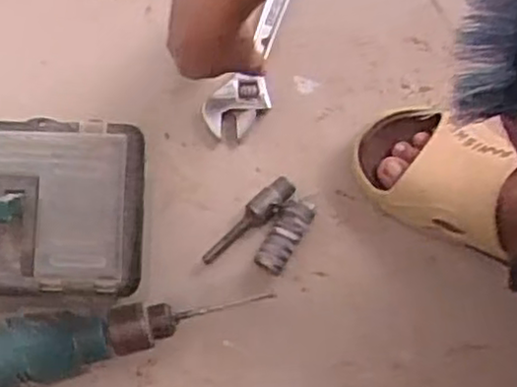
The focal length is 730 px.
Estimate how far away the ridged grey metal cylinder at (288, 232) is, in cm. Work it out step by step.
Edge pixels: (305, 201), (264, 269)
Actual span ≈ 7.4 cm
Span in the image = √((305 - 264)² + (269 - 201)²) = 79 px
Depth = focal length · actual span / span in the image = 730 · 7.4 / 79 = 68.4 cm
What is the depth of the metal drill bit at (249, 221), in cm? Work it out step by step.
Edge pixels: (289, 180), (205, 264)
Actual span ≈ 11.0 cm
Span in the image = √((289 - 205)² + (264 - 180)²) = 119 px
Depth = focal length · actual span / span in the image = 730 · 11.0 / 119 = 67.5 cm
